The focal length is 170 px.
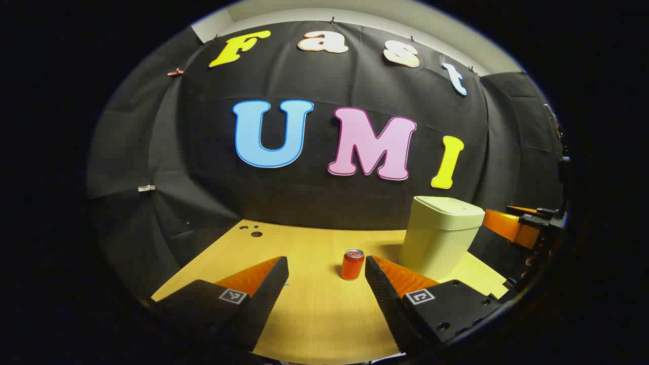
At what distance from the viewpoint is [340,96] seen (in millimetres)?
550

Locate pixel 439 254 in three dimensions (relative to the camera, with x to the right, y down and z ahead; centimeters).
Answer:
(30.1, 20.0, 31.4)

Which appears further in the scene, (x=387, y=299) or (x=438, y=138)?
(x=438, y=138)

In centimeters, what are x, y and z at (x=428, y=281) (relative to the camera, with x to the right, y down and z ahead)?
(7.6, 7.8, 8.2)

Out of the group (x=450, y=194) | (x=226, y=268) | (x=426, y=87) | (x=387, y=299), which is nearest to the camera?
(x=387, y=299)

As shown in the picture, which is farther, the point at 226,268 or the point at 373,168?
the point at 373,168

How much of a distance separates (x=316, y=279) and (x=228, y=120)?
75.5 centimetres

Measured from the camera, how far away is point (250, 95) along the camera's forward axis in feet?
1.718

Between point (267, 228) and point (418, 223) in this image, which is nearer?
point (418, 223)

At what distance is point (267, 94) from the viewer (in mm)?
532

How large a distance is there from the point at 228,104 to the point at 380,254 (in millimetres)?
957

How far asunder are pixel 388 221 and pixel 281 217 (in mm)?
511

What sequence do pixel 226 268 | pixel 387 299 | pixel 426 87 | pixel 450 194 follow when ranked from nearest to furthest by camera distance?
pixel 387 299 < pixel 226 268 < pixel 426 87 < pixel 450 194

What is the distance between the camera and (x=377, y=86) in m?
0.527

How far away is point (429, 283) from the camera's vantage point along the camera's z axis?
79 mm

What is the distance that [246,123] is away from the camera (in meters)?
0.561

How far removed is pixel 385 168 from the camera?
63.0 centimetres

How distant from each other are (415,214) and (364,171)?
0.287 meters

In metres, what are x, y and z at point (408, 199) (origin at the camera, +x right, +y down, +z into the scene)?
(0.382, 0.061, 0.665)

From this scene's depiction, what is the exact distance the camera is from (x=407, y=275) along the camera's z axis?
0.098m

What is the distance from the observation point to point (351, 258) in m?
0.398

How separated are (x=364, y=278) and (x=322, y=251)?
205mm

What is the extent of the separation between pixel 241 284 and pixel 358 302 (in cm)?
39.2
